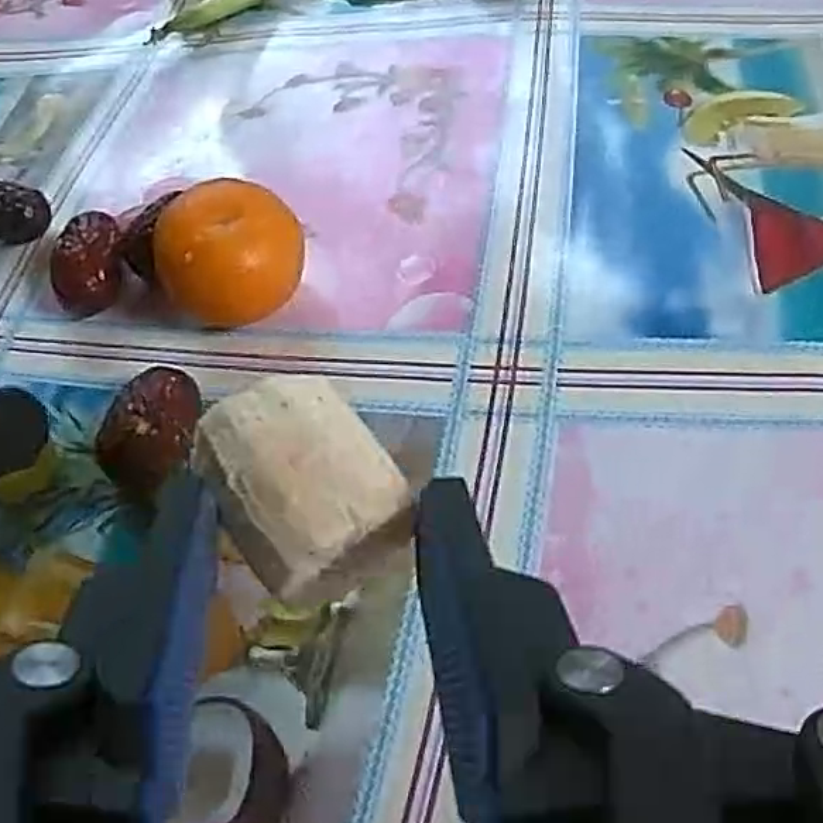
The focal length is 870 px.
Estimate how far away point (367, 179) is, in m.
0.243
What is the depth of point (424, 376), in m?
0.194
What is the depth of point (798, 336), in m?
0.171
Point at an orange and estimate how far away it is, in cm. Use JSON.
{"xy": [230, 242], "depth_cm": 19.9}
